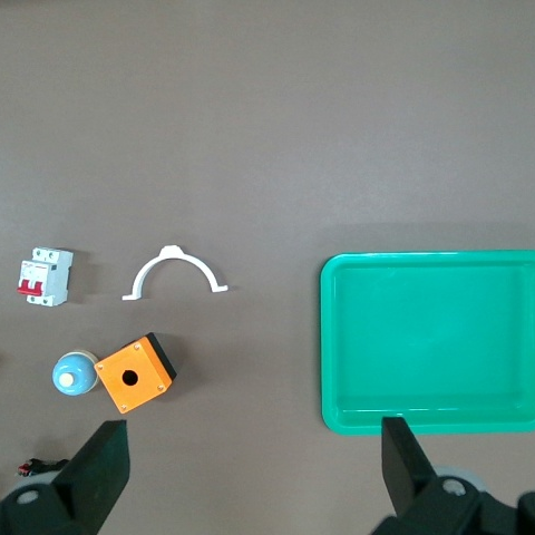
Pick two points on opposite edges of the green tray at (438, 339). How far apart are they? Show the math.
Physical size: about 26.3 cm
Edges: (438, 252), (438, 433)
Size in pixels = 433 - 252 = 181 px
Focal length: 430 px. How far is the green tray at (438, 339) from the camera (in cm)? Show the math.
Depth = focal length * physical size / size in pixels = 430 * 26.3 / 181 = 62.5 cm
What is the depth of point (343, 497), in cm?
66.0
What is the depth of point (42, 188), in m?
0.63
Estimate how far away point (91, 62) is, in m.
0.61
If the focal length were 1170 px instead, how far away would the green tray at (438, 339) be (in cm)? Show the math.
Depth = focal length * physical size / size in pixels = 1170 * 26.3 / 181 = 170.0 cm
